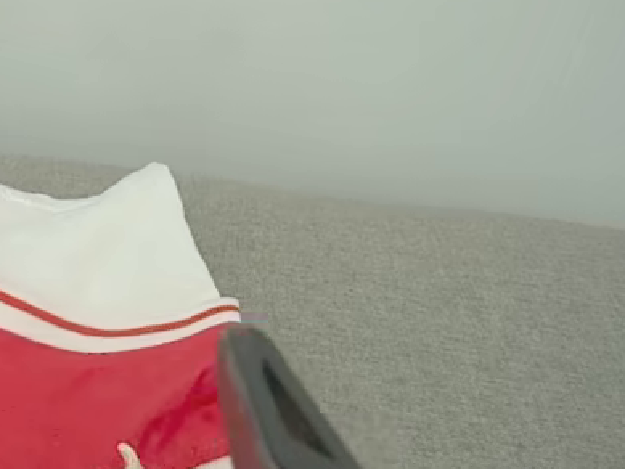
Query: Of the surface at (x=304, y=204) and the surface at (x=473, y=207), which one is farther from the camera?
Result: The surface at (x=473, y=207) is the farther one.
Query: Could you estimate how far the surface at (x=277, y=175) is from the camera?
Result: 57.0 centimeters from the camera.
Query: need distance the surface at (x=304, y=204) to the surface at (x=473, y=207)
Result: It comes to 23.4 centimeters.
Query: So how much further back is the surface at (x=370, y=142) than the surface at (x=69, y=368), then?
Result: It's 30.9 centimeters farther away.
